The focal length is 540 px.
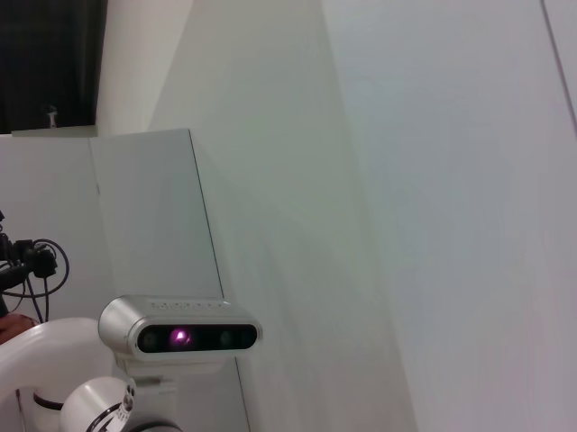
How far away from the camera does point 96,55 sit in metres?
3.009

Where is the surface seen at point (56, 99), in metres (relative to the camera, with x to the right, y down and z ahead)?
(-1.436, -0.716, 3.322)

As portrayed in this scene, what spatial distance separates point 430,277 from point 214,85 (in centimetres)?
87.3

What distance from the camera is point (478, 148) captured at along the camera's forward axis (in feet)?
1.833

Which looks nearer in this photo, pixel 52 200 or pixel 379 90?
pixel 379 90

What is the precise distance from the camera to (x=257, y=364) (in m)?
1.285

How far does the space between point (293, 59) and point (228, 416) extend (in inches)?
36.79

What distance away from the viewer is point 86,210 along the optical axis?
4.506ft

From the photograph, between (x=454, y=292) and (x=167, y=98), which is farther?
(x=167, y=98)

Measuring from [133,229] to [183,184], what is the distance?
0.589 feet

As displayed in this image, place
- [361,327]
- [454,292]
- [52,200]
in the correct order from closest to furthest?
1. [454,292]
2. [361,327]
3. [52,200]

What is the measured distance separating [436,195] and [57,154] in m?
1.083

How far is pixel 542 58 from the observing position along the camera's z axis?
0.482 metres

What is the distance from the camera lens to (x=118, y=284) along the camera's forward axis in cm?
136.6

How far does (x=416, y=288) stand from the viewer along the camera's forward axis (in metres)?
0.683

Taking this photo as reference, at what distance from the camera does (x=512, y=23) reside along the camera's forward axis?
0.505m

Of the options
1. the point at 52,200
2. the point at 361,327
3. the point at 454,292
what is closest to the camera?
the point at 454,292

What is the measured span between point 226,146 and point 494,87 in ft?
2.805

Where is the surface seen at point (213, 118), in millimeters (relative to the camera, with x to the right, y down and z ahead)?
(-205, -252, 1380)

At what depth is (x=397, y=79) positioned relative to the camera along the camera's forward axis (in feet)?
2.173

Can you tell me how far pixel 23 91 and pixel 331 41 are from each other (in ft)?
10.074

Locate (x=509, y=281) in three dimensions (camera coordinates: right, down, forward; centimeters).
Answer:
(21.6, 6.4, 55.0)
